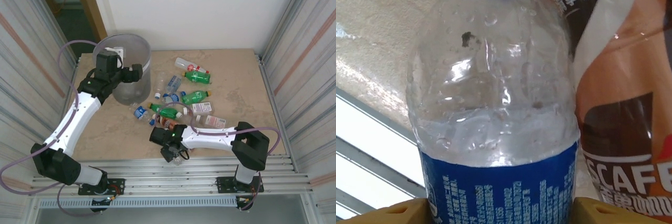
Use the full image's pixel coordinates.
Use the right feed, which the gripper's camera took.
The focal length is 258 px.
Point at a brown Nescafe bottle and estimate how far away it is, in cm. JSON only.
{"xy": [632, 125], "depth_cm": 7.5}
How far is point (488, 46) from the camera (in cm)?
6.6
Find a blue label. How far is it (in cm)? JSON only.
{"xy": [500, 216], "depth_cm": 7.1}
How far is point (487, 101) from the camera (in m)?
0.066
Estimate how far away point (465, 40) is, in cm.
6.8
